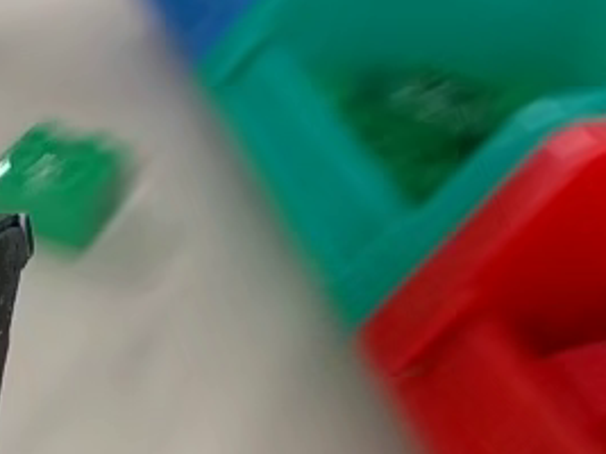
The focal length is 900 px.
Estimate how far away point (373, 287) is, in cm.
20.0
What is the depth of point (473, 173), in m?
0.192
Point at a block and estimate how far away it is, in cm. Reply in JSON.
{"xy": [62, 178], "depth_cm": 25.3}
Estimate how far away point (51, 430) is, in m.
0.202
